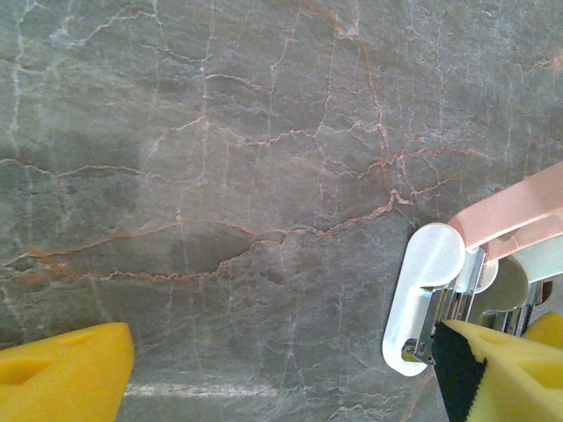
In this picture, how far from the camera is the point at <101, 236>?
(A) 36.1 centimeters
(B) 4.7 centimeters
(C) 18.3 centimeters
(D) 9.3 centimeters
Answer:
D
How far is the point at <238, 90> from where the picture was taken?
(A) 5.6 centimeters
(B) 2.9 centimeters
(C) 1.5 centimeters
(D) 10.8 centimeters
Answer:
D
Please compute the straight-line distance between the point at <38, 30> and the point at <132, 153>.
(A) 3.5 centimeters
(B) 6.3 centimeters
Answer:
A
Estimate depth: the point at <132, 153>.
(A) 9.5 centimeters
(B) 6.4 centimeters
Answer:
A
